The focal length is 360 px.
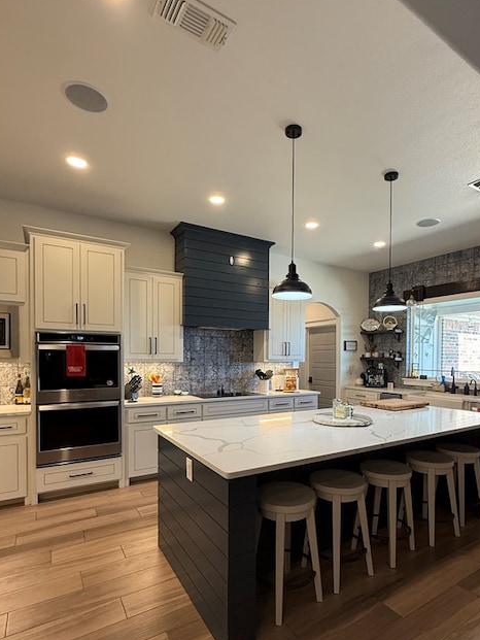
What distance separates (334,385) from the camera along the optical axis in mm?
6318

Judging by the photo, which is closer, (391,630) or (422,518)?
(391,630)

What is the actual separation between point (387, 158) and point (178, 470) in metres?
2.74

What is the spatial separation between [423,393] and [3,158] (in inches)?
211

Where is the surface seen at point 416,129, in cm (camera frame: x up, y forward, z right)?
(125, 251, 120)

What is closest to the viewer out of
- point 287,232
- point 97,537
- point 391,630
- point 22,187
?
point 391,630

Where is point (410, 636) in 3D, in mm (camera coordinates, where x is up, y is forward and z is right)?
(-1556, 1517, 837)

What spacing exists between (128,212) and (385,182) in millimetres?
2655

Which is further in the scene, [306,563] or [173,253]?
[173,253]

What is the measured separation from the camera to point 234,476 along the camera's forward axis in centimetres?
149

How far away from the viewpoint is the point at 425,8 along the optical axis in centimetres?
176

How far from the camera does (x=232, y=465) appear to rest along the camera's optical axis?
62.9 inches

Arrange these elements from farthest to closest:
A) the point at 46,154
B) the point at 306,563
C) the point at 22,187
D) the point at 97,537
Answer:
the point at 22,187
the point at 46,154
the point at 97,537
the point at 306,563

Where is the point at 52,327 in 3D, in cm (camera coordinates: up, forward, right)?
(-11, 361, -176)

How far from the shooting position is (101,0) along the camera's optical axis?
1.83 metres

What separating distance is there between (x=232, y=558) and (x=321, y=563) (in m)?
1.03

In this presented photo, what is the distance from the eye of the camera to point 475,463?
2.65 m

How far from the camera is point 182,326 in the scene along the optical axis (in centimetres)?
452

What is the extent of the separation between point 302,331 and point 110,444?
9.98 ft

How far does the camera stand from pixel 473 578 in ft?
6.29

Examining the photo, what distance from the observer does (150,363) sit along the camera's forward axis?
4540 mm

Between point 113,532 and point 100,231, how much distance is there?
10.4 ft

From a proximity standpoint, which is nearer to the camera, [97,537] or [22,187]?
[97,537]
